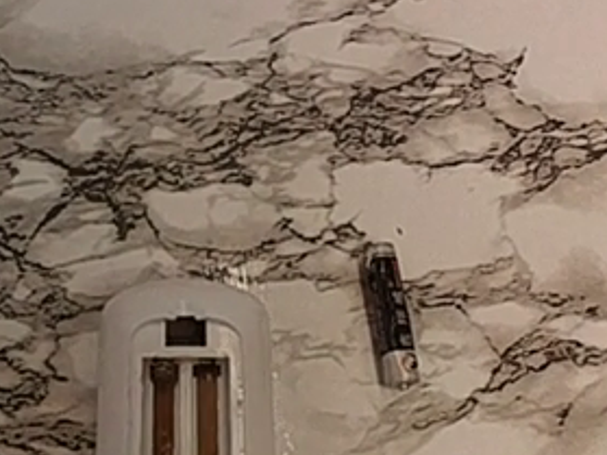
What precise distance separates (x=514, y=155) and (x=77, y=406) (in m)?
0.164

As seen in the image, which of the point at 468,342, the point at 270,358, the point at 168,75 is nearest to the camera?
the point at 270,358

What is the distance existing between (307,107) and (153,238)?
0.070m

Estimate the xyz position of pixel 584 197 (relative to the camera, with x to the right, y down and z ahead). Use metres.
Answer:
(0.099, -0.009, 0.246)

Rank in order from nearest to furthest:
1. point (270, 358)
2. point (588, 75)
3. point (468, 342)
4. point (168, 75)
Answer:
point (270, 358)
point (468, 342)
point (168, 75)
point (588, 75)

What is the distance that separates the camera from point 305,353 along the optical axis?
206 millimetres

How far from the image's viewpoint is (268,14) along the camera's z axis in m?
0.261

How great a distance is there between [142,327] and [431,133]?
121 mm

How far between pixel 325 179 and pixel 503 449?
0.099 metres

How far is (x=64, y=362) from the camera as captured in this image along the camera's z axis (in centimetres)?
19.4

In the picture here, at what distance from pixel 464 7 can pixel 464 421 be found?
0.160 metres

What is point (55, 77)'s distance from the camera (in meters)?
0.235

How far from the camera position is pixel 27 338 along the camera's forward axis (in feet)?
0.639

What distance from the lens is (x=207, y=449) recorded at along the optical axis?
0.563 ft

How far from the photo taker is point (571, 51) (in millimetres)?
277

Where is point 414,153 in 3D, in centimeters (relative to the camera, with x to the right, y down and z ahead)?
(3.7, -2.4, 24.3)

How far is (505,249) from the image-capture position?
9.11 inches

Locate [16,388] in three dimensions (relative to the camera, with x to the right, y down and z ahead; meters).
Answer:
(-0.078, 0.045, 0.188)

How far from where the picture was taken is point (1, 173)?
0.708ft

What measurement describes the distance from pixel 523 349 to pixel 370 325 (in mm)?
49

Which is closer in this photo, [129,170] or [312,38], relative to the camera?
[129,170]

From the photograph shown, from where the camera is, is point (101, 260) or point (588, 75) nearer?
point (101, 260)
